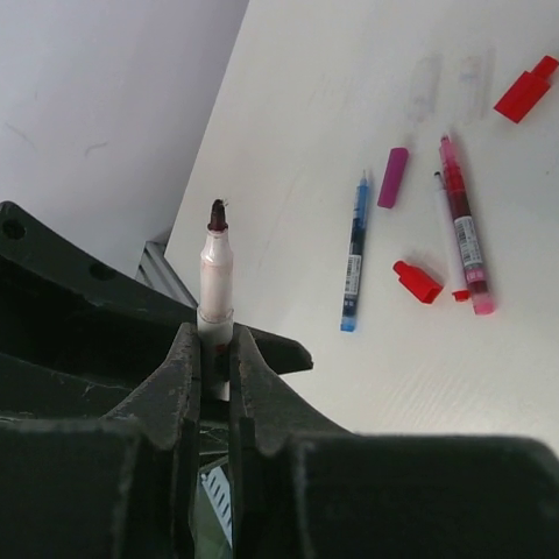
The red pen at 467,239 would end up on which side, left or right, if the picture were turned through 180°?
Left.
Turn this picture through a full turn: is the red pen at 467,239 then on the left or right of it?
Right.
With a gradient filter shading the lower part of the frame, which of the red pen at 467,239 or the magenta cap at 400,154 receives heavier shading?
The red pen.
